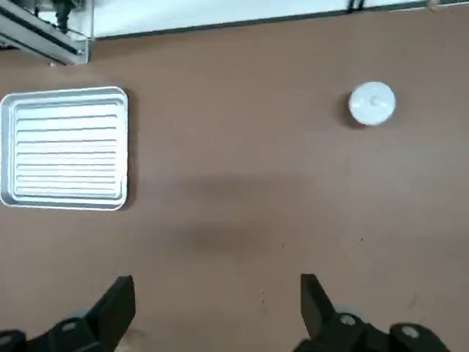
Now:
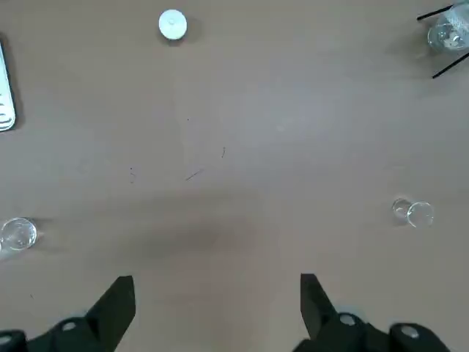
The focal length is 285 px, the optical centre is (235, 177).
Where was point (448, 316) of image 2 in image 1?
out of view
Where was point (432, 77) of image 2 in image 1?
out of view
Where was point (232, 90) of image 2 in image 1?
[445, 209]
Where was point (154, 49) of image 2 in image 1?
[327, 131]
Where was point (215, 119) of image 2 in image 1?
[407, 248]
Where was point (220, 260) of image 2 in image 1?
out of view
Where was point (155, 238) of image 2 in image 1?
out of view
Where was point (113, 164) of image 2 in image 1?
[238, 280]
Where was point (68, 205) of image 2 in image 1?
[168, 320]
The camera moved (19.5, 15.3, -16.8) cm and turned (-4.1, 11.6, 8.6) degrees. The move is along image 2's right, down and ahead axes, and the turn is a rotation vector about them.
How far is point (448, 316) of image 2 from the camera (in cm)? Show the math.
Match in image 1: out of view, so can't triangulate
Depth by eye: about 60.7 cm
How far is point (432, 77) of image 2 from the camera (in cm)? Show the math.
Match in image 1: out of view, so can't triangulate
Depth by eye: about 55.7 cm
